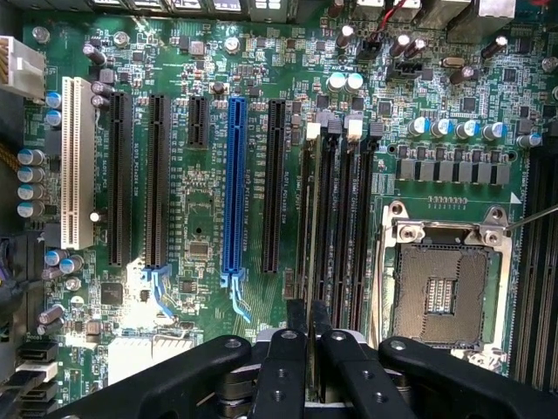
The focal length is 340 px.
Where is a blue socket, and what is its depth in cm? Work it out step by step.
Pixel: (234, 184)
Edge pixels: (231, 276), (238, 96)
Size in the image = sqrt((238 - 231)**2 + (276 - 96)**2) = 180 px
Actual size ~ 9.2 cm
Distance from the camera = focal length * actual size / size in the image = 340 * 9.2 / 180 = 17.4 cm
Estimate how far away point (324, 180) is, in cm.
18.1
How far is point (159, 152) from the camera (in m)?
0.17
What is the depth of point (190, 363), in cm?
9.1
